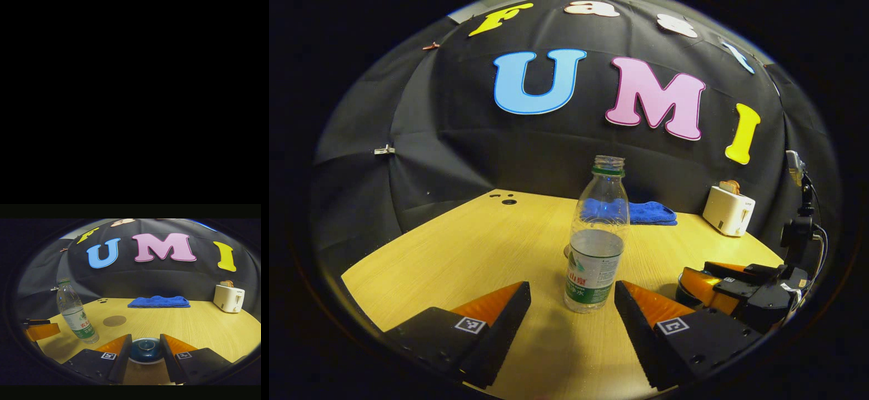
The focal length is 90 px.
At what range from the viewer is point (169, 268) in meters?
0.45

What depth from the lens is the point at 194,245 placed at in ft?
0.99

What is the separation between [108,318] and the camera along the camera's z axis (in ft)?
1.27

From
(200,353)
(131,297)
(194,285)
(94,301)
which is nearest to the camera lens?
(200,353)

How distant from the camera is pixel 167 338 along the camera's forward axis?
11.6 centimetres

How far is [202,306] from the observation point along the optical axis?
367 mm

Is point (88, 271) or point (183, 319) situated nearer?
point (183, 319)

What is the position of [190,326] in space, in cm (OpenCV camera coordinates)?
(20.1, 9.5, 23.3)

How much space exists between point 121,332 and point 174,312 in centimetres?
27.1

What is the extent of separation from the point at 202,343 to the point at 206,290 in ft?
1.49

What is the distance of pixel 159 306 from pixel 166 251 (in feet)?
1.26

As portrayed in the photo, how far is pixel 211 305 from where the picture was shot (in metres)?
0.35

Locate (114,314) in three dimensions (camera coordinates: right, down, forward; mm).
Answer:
(-79, 70, 423)

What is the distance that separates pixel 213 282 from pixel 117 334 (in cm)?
62.5

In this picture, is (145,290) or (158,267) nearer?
(158,267)

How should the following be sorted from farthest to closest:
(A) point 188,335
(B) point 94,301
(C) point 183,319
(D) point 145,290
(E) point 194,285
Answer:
(B) point 94,301 → (D) point 145,290 → (E) point 194,285 → (C) point 183,319 → (A) point 188,335

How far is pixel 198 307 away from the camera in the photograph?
0.36 m

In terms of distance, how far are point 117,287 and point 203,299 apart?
2.103ft

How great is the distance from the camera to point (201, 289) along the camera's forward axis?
1.358 ft

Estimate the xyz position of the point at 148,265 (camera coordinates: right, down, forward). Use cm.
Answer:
(10.1, -26.3, 49.0)

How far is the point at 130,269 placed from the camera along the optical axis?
547 millimetres

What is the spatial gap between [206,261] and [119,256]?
0.58 meters

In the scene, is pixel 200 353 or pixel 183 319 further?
pixel 183 319
